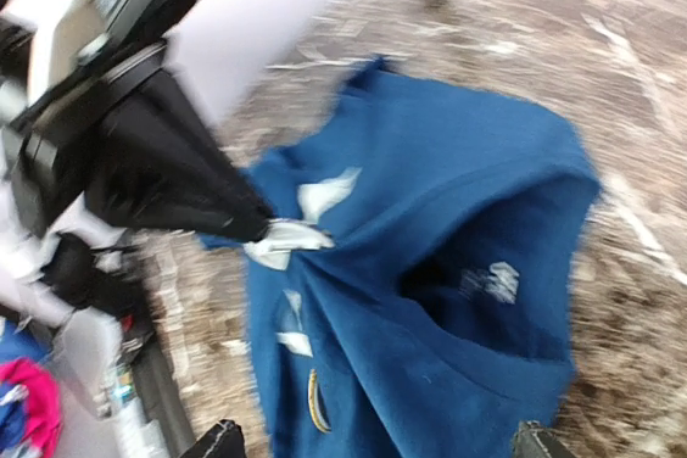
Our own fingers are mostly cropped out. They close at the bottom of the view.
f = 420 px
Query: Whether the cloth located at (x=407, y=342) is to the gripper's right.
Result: Yes.
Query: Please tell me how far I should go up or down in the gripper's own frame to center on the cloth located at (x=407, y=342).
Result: 31 millimeters down.
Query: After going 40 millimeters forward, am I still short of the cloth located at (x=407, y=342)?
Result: Yes.
